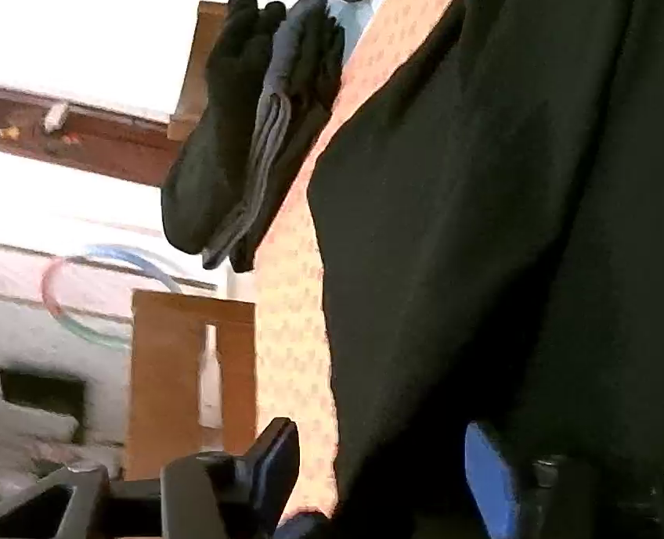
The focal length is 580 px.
Could you estimate how far the spot at pixel (410, 269) is from the camera?
(A) 21.7 centimeters
(B) 31.6 centimeters

(B)

What depth would a depth sensor at the camera report for the spot at pixel (21, 361)?
(A) 352.2 centimeters
(B) 214.2 centimeters

(A)

how far apart the spot at pixel (503, 135) and the spot at pixel (21, 361)
(A) 687.1 centimeters
(B) 136.3 centimeters
(C) 233.7 centimeters
(D) 400.7 centimeters

(D)

depth check: the spot at pixel (276, 193) vs the spot at pixel (142, 142), which is farther
(A) the spot at pixel (276, 193)
(B) the spot at pixel (142, 142)

(B)

How far apart are the spot at pixel (410, 269) and the spot at pixel (142, 142) in real space, point to point?
(A) 352.5 centimeters
(B) 170.9 centimeters

(A)

is the spot at pixel (621, 107) closer than 9 centimeters to the camera
(A) Yes
(B) No

(B)

